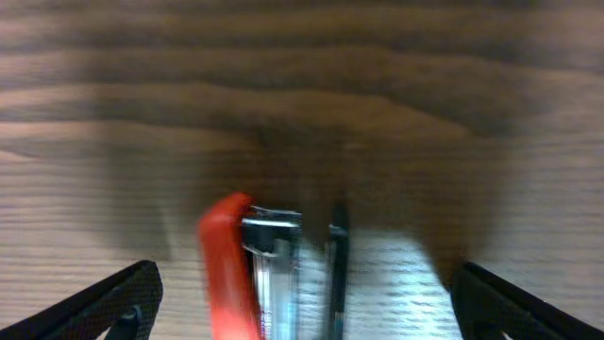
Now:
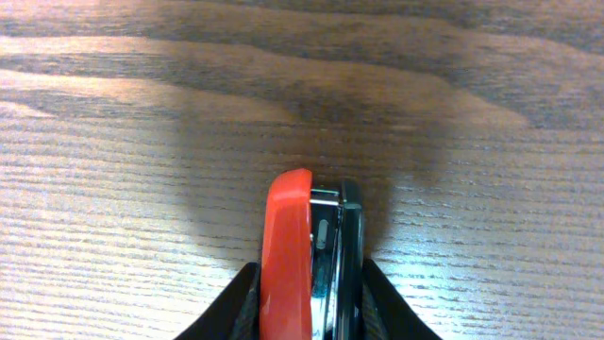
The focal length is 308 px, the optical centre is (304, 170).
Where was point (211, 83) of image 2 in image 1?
[174, 119]
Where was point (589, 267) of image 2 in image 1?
[544, 262]
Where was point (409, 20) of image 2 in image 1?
[347, 48]
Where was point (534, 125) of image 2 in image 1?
[475, 134]
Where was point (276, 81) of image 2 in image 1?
[232, 113]
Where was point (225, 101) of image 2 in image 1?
[188, 134]
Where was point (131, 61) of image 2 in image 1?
[99, 104]
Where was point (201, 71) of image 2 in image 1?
[163, 108]
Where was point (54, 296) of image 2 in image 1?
hidden
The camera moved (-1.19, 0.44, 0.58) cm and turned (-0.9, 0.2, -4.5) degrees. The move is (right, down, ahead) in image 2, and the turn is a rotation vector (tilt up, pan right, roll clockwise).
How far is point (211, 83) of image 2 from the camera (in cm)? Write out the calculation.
Same point in image 1: (174, 119)
Lens distortion: small
Without the rotation = (174, 119) rotated by (0.9, -0.2, 4.5) degrees = (177, 104)
Parallax in x = 177 − 211 = -34 px
Pixels from centre = 177 − 304 = -127 px
Depth = (focal length × move right − pixels from centre × move ahead) ÷ parallax = (308 × (-1.19) − (-127) × 0.58) ÷ (-34) = (-366.52 − (-73.66)) ÷ (-34) = -292.86 ÷ (-34) = 8.6 cm
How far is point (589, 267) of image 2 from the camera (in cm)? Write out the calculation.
Same point in image 1: (544, 262)
Lens distortion: small
Without the rotation = (544, 262) rotated by (0.9, -0.2, 4.5) degrees = (533, 275)
Parallax in x = 533 − 589 = -56 px
Pixels from centre = 533 − 304 = 229 px
Depth = (focal length × move right − pixels from centre × move ahead) ÷ parallax = (308 × (-1.19) − 229 × 0.58) ÷ (-56) = (-366.52 − 132.82) ÷ (-56) = -499.34 ÷ (-56) = 8.9 cm
